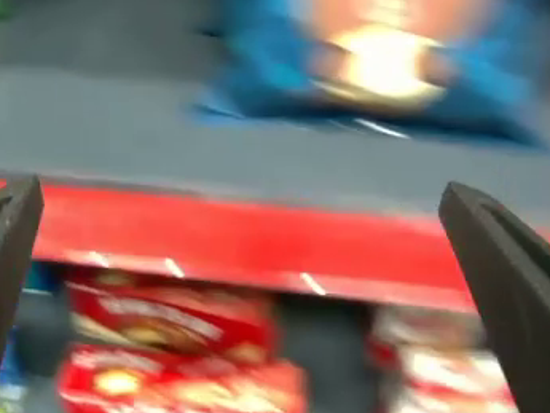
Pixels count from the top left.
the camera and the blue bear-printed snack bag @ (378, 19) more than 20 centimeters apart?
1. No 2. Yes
2. Yes
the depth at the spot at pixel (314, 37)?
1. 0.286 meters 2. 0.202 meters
1. 0.286 meters
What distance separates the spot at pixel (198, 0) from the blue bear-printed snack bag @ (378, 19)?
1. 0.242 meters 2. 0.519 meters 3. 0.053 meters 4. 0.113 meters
1. 0.242 meters
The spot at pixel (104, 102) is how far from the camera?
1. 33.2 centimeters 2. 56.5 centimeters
1. 33.2 centimeters
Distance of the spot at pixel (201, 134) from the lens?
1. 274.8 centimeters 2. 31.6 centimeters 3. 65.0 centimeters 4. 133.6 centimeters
2. 31.6 centimeters
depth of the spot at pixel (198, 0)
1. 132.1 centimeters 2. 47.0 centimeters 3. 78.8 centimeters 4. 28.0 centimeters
2. 47.0 centimeters
